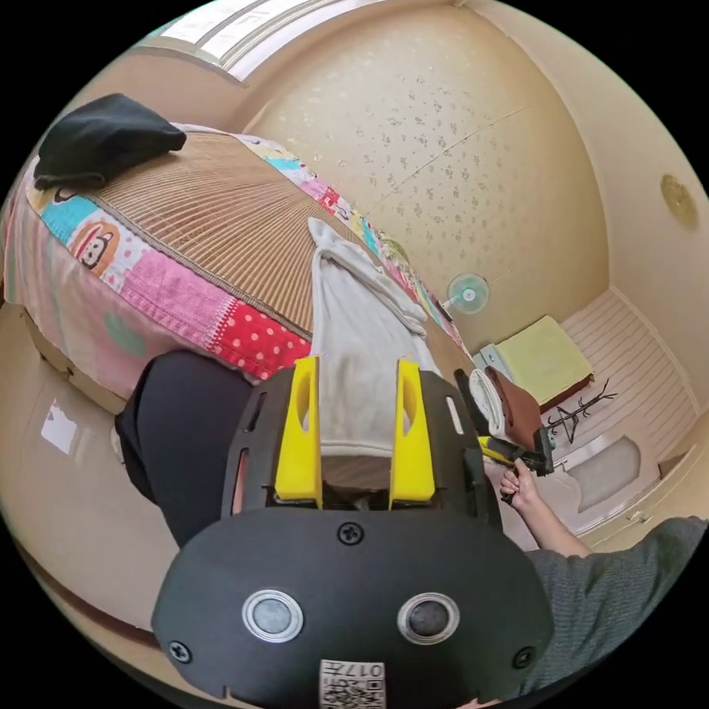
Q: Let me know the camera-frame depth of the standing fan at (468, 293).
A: approximately 153.3 centimetres
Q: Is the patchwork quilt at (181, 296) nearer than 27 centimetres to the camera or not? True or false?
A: true
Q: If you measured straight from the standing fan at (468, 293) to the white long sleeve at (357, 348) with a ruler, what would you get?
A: approximately 157.0 centimetres
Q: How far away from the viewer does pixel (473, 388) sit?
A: approximately 77.2 centimetres
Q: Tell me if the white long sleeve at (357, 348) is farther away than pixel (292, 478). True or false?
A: true
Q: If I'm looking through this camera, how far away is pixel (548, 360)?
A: approximately 174.6 centimetres
